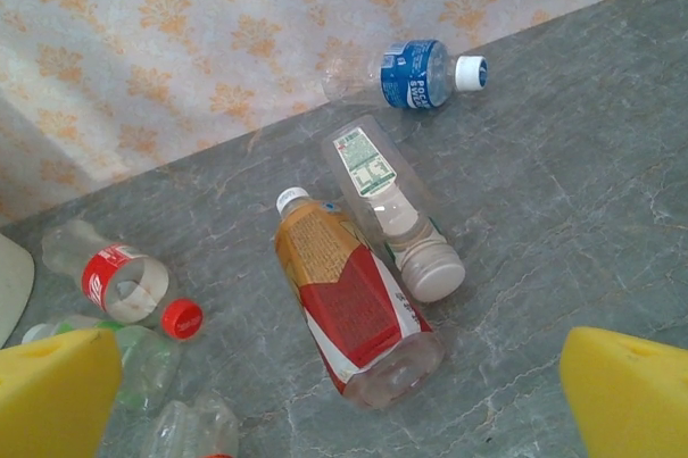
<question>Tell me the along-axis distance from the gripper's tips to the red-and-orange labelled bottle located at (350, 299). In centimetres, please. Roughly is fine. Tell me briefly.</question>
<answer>Roughly 15cm.</answer>
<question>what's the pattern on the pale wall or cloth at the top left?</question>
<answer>orange floral print</answer>
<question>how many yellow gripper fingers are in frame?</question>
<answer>There are two yellow gripper fingers in frame.</answer>
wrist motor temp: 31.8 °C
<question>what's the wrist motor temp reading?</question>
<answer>The wrist motor temp reads 31.8 °C.</answer>
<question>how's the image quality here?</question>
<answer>a bit soft, slightly washed out</answer>
